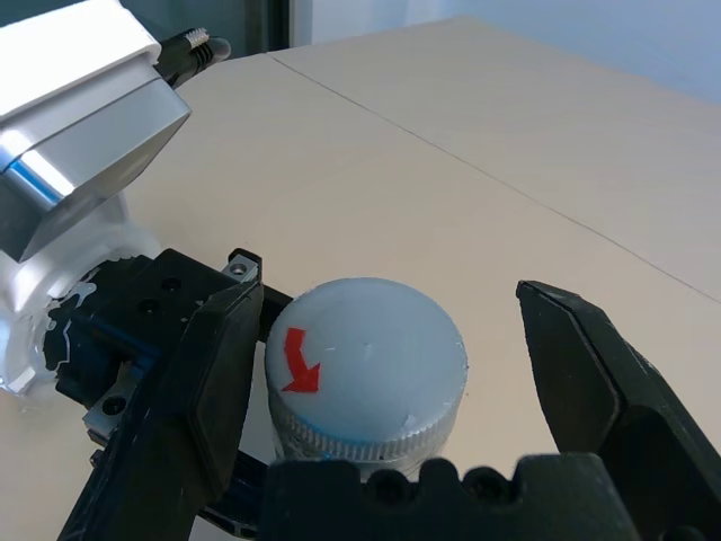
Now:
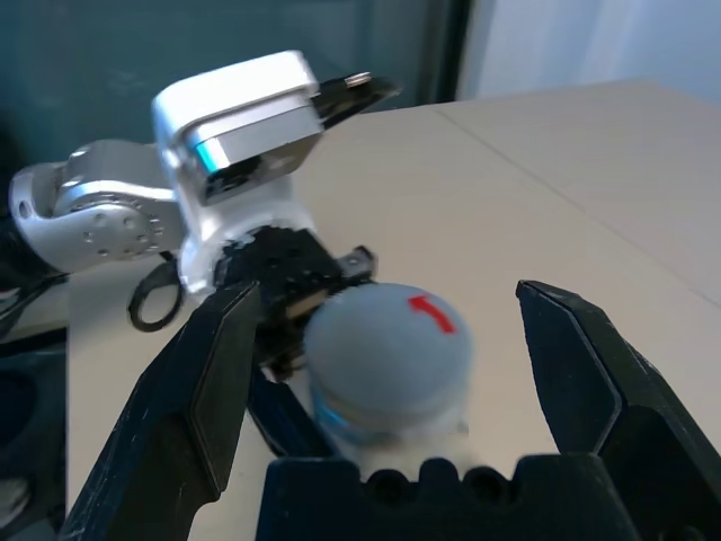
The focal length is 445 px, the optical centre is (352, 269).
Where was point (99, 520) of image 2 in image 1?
on the gripper
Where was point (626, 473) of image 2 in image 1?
on the gripper
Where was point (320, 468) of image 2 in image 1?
on the gripper
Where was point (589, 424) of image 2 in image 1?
on the gripper
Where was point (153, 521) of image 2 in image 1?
on the gripper
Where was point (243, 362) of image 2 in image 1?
on the gripper
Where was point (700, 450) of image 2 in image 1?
on the gripper
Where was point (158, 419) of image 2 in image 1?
on the gripper
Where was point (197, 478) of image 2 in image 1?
on the gripper
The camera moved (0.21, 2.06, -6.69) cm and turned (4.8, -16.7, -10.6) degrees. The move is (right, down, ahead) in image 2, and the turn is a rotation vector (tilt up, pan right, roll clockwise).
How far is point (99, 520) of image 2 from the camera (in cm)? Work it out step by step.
In image 1: it moves with the camera, so can't triangulate
Estimated depth ≈ 6.2 cm
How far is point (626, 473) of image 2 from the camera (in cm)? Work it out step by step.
In image 1: it moves with the camera, so can't triangulate
Estimated depth ≈ 7.8 cm
